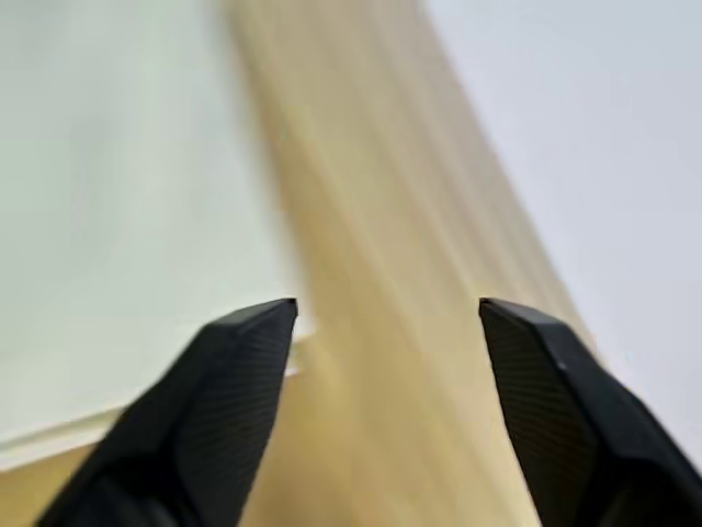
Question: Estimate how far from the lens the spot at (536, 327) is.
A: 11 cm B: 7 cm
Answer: B

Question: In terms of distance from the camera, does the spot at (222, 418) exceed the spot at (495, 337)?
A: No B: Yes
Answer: A

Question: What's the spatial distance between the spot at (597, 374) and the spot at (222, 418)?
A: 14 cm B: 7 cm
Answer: B

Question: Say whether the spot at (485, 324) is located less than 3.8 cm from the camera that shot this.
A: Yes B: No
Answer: B

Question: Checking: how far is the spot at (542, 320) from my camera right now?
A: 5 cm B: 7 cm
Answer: B

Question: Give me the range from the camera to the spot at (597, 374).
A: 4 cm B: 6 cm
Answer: B

